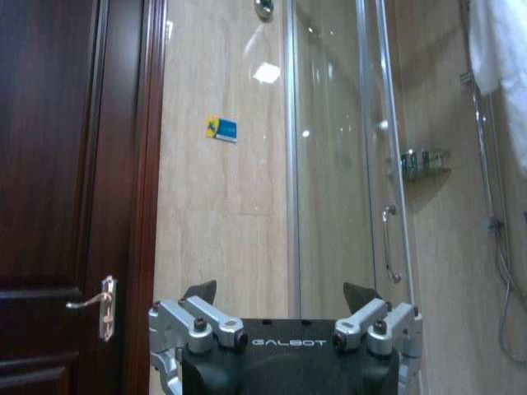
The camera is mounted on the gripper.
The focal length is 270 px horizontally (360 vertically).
1. Roughly how long would you say the blue-yellow sticker at (222, 129) is? I need it in cm. Reply in plain English.
The real-world length of the blue-yellow sticker at (222, 129) comes to approximately 11.6 cm.
2. In this image, which is closer: the blue-yellow sticker at (222, 129) or the door handle at (107, 298)? Reply in plain English.
Weighing the blue-yellow sticker at (222, 129) against the door handle at (107, 298) for camera distance, the nearer is the door handle.
